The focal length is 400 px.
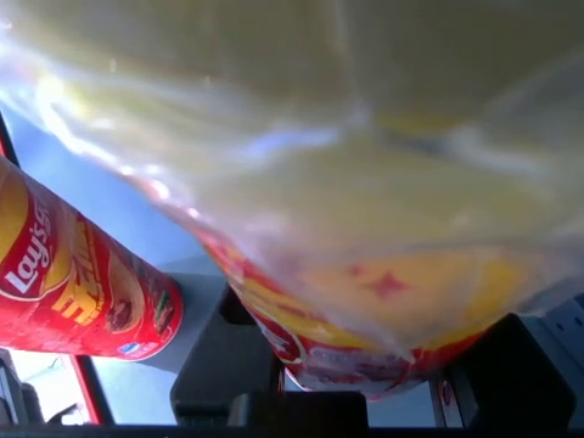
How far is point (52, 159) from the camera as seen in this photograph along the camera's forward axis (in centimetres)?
37.0

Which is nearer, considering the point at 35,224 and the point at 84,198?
the point at 35,224

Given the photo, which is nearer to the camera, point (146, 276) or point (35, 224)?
point (35, 224)

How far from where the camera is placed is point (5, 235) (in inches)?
5.50

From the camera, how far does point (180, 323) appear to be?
0.298 m

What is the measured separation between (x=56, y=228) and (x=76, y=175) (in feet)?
0.713

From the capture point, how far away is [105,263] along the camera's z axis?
8.20 inches

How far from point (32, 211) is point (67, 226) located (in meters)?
0.029

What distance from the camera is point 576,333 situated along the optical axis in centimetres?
25.4

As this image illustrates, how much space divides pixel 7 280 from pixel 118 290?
71mm

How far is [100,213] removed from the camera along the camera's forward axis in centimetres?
34.3

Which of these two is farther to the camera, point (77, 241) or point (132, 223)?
point (132, 223)

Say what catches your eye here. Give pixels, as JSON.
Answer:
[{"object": "held canister", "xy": [347, 355]}]

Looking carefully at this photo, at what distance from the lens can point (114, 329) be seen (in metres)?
0.218

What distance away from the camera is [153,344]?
27.3cm

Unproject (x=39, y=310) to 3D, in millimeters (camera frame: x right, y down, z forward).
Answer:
(-101, 37, 164)

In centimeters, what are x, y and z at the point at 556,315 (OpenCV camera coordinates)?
(18.2, 6.7, 26.2)

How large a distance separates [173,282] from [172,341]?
4.2 centimetres
